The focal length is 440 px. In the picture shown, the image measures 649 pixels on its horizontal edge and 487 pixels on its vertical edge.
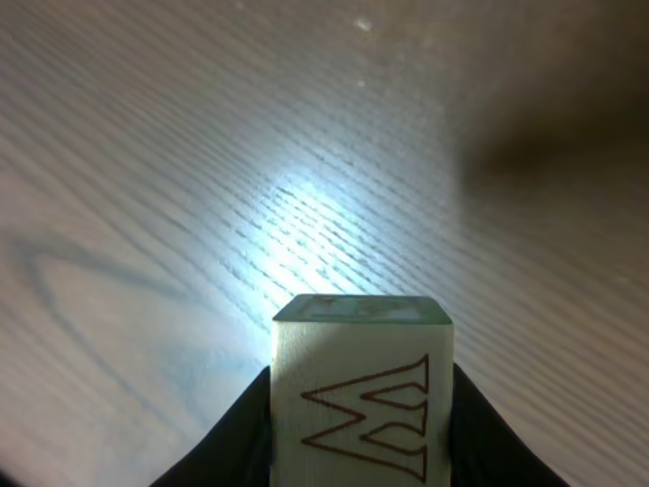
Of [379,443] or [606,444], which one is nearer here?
[379,443]

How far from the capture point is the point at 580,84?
12.3 centimetres

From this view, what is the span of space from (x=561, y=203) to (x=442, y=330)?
0.093 meters

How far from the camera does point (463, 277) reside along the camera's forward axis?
0.499ft

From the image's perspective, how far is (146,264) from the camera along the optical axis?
0.198 meters

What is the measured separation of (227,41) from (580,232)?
0.136 m

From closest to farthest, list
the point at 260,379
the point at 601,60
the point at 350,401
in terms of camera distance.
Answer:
the point at 350,401
the point at 260,379
the point at 601,60

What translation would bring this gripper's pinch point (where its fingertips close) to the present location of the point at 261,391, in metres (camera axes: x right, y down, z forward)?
(-0.018, -0.006, -0.011)

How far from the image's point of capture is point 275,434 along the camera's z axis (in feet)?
0.243

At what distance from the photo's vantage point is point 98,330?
0.221 m

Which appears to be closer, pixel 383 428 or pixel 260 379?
pixel 383 428

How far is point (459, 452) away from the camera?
7.3 centimetres

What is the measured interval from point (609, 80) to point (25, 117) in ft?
0.734

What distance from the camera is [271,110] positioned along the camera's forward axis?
15.8 centimetres

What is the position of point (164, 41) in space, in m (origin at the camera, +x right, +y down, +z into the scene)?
(-0.058, -0.074, 0.164)

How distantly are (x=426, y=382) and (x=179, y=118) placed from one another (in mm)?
144

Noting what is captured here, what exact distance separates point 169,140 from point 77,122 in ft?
0.146

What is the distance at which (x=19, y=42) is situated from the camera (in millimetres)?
185

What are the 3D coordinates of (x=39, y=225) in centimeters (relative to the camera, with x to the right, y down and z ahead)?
(-13.2, -0.9, 21.2)

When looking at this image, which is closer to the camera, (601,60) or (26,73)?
(601,60)

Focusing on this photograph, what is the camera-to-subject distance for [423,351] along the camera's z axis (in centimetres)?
6.7

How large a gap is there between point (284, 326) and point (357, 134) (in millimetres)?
97

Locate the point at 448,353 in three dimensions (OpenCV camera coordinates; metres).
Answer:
(0.019, 0.017, 0.067)

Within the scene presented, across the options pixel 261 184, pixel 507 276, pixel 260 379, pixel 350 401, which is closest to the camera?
pixel 350 401

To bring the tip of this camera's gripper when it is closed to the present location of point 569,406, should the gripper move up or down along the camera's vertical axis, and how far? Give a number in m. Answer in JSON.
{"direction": "down", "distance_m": 0.025}

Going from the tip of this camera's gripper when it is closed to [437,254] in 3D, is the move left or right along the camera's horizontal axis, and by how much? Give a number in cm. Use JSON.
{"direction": "right", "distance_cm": 3.4}

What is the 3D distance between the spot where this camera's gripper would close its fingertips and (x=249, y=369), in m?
0.111
